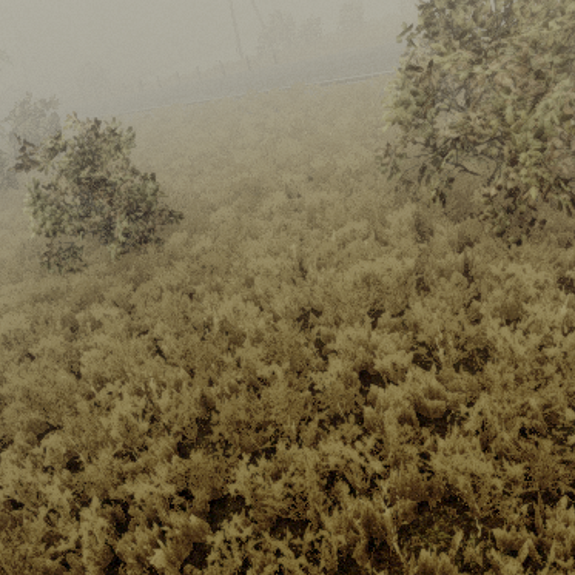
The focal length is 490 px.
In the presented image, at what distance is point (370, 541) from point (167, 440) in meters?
2.20

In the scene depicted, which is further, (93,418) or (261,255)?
(261,255)

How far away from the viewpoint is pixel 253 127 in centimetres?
1763

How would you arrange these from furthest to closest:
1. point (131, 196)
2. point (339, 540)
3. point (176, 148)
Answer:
point (176, 148), point (131, 196), point (339, 540)

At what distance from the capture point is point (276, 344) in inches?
243

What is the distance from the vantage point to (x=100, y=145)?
363 inches

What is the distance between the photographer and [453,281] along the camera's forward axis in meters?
6.33

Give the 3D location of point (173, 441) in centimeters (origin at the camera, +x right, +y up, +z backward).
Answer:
(-125, -165, -521)

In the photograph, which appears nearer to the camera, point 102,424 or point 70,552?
point 70,552

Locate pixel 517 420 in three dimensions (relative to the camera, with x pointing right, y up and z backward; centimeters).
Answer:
(194, -113, -456)

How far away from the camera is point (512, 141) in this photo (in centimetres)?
655

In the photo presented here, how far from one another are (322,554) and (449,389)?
7.35 feet

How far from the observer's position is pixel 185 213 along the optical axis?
11.4 metres

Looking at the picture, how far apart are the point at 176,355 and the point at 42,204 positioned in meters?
4.76

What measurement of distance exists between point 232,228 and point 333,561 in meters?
6.37

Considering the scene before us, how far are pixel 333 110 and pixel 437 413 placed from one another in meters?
12.0

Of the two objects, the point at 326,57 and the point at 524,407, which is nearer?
the point at 524,407

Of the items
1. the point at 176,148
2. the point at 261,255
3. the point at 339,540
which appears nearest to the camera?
the point at 339,540

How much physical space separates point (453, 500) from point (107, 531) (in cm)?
317

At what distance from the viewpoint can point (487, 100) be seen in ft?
27.4

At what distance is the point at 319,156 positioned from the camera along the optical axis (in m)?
12.1

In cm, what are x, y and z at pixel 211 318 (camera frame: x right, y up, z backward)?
(-117, -46, -734)
